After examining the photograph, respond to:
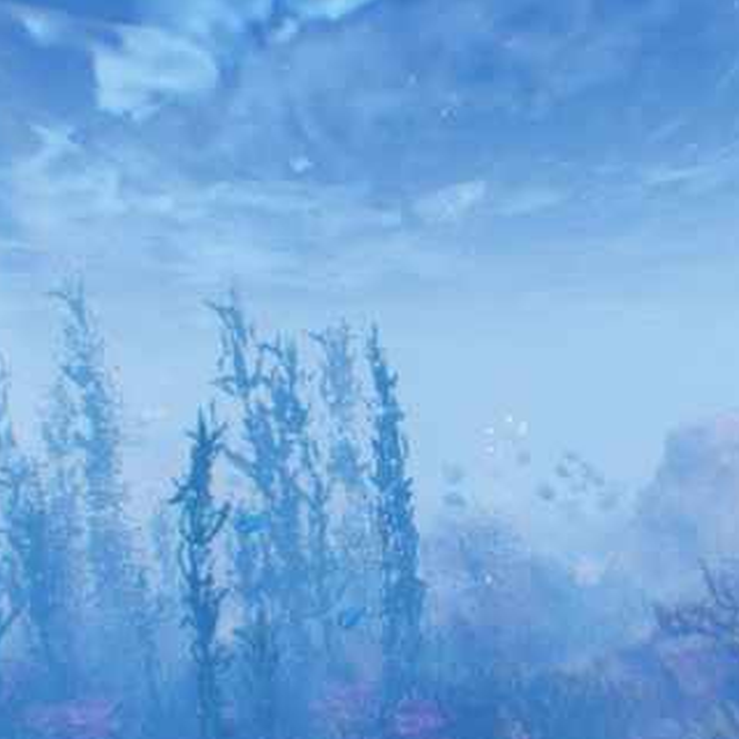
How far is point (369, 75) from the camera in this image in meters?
15.7

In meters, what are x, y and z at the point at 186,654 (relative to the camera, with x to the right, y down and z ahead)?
(-4.40, 7.00, 17.53)

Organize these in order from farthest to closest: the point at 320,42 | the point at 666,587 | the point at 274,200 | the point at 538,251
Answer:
the point at 538,251 > the point at 274,200 > the point at 666,587 > the point at 320,42

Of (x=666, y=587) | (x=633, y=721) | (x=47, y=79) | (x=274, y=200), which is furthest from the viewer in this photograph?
(x=274, y=200)

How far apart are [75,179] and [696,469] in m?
18.4

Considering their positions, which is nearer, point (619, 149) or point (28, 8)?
point (28, 8)

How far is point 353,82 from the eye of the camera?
16.0 metres

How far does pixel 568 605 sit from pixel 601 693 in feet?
34.4

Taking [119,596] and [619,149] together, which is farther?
[619,149]

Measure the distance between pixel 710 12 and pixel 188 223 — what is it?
16.2 meters

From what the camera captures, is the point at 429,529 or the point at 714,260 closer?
the point at 714,260

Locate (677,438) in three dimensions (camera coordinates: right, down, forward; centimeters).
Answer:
(908, 211, 2104)

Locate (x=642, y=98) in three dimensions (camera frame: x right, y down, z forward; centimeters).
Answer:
(618, -589, 1722)

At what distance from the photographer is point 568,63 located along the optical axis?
51.0 ft

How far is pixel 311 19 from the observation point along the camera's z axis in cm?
1368

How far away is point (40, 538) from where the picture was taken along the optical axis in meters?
12.8

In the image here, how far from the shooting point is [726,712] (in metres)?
10.1

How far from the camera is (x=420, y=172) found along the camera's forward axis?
2127 cm

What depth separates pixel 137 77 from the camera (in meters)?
15.4

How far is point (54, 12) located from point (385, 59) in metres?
5.66

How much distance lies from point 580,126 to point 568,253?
1363 centimetres

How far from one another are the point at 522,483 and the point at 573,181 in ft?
165

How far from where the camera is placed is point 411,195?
76.1 ft
